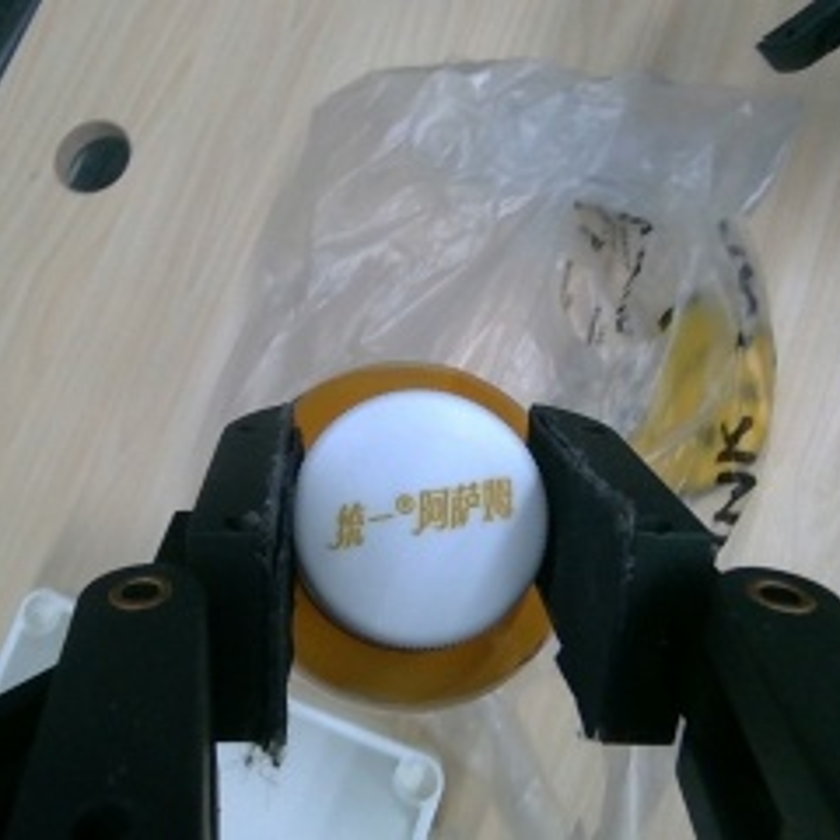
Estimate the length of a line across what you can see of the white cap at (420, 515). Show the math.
Actual span ≈ 3.0 cm
Opposite edges: (420, 390), (420, 645)
Span in the image = 645 - 390 = 255 px
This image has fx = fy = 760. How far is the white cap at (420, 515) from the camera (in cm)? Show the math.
Distance from the camera = focal length * actual span / span in the image = 760 * 3.0 / 255 = 8.9 cm
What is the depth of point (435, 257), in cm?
35.4
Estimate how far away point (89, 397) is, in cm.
43.1
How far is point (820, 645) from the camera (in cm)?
6.1
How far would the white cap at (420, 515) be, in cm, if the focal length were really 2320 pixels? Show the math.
Distance from the camera = focal length * actual span / span in the image = 2320 * 3.0 / 255 = 27.3 cm
